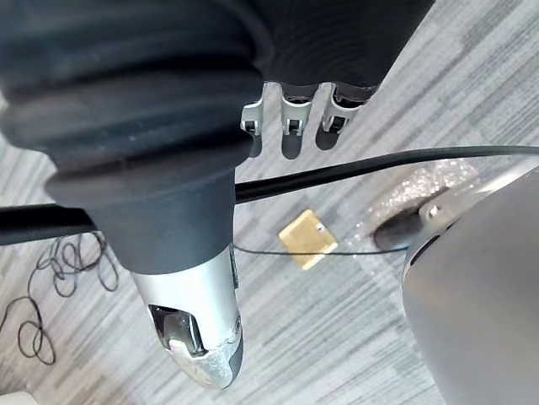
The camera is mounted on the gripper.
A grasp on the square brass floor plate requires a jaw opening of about 11 cm.
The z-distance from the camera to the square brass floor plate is 67 cm.
